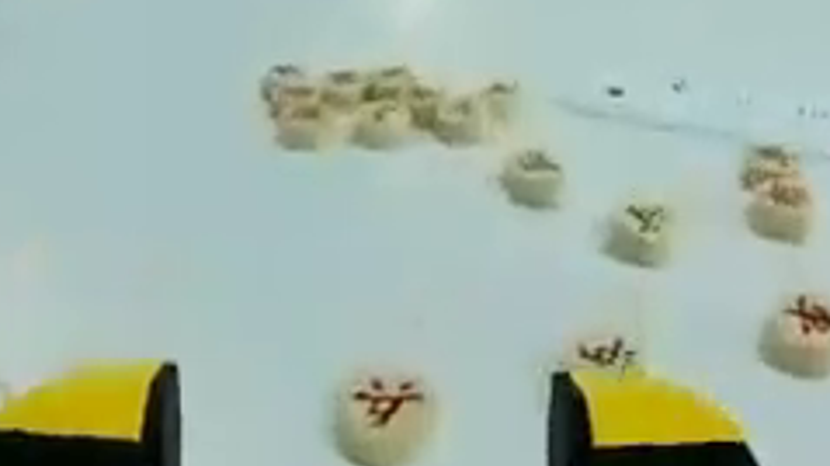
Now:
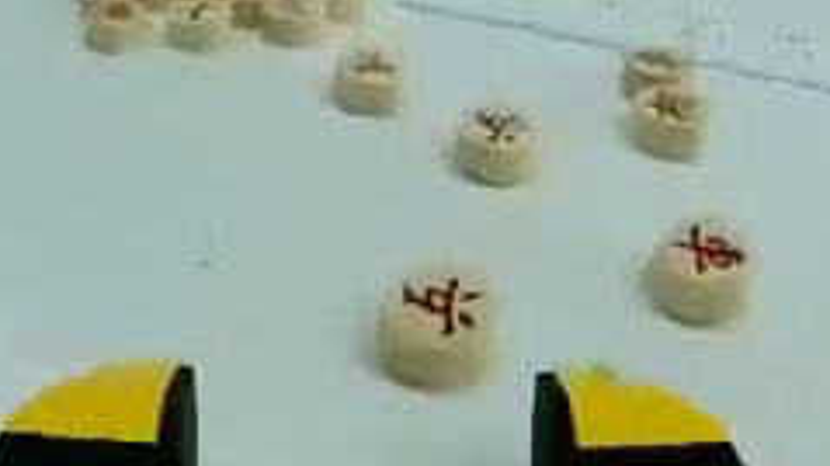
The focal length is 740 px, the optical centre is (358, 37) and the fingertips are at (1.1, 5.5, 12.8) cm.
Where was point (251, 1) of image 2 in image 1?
[427, 106]
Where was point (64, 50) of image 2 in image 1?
[249, 147]
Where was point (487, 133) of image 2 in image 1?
[638, 224]
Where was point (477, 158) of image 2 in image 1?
[629, 244]
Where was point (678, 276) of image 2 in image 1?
[787, 340]
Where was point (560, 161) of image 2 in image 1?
[693, 245]
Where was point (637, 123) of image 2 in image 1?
[756, 211]
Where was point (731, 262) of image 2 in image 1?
out of view
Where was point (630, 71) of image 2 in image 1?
[750, 166]
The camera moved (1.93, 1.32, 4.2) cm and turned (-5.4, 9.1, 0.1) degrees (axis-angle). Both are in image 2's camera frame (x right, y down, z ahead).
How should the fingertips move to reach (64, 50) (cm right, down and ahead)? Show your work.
In image 1: (249, 147)
Lens distortion: too large to triangulate
Estimated depth: about 29.0 cm
Right of the camera: about -12.2 cm
Down from the camera: about 0.5 cm
Offset = (right, down, depth) - fingertips = (-12.2, 0.5, 29.0) - (1.1, 5.5, 12.8) = (-13.3, -5.0, 16.2) cm
Between the fingers? no
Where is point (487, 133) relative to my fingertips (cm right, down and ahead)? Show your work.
In image 1: (638, 224)
Lens distortion: too large to triangulate
Estimated depth: about 21.1 cm
Right of the camera = (x - centre x) * depth / focal length = (487 - 358) * 21.1 / 740 = 3.7 cm
Down from the camera = (y - centre y) * depth / focal length = (133 - 37) * 21.1 / 740 = 2.7 cm
Offset = (right, down, depth) - fingertips = (3.7, 2.7, 21.1) - (1.1, 5.5, 12.8) = (2.6, -2.8, 8.3) cm
Between the fingers? no
